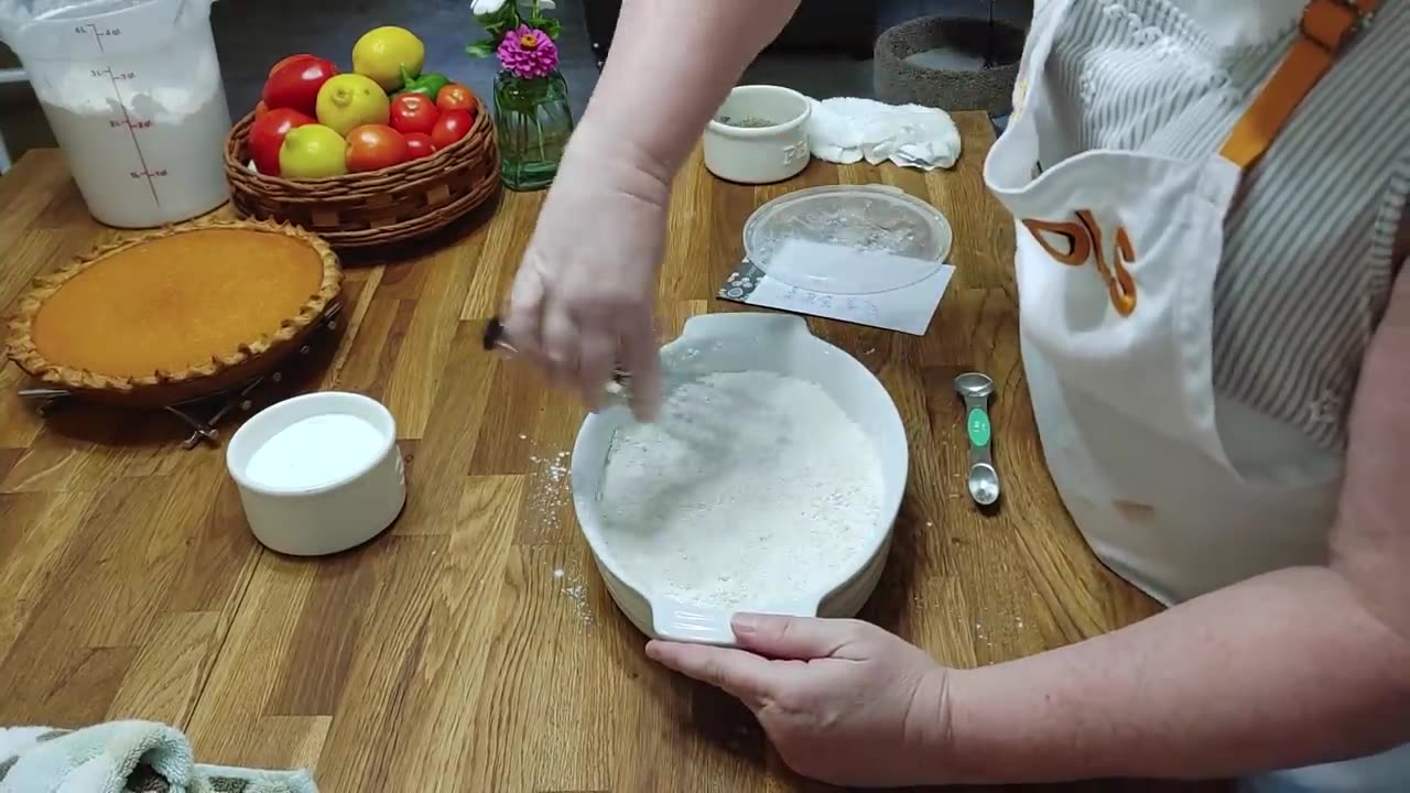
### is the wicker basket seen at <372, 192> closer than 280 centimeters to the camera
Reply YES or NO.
YES

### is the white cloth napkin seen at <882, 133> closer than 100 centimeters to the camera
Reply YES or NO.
NO

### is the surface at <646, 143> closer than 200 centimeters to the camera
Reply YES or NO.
YES

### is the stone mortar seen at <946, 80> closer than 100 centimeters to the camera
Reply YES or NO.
NO

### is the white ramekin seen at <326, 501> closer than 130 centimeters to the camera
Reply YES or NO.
YES

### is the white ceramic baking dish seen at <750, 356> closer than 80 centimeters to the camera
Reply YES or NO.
NO

